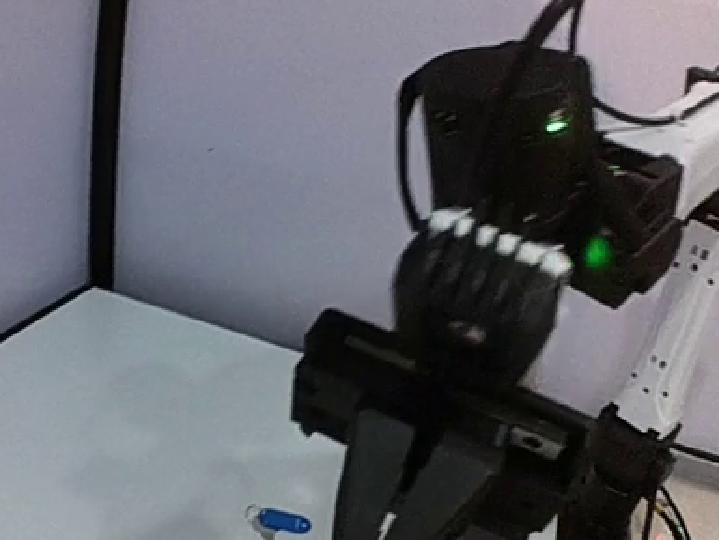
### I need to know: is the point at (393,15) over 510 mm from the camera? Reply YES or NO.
YES

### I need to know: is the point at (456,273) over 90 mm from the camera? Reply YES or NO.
YES

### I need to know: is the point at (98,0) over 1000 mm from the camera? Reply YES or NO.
NO

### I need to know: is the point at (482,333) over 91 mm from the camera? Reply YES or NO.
YES

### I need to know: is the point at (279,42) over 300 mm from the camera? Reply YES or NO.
YES

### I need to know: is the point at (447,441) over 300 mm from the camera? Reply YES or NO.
NO

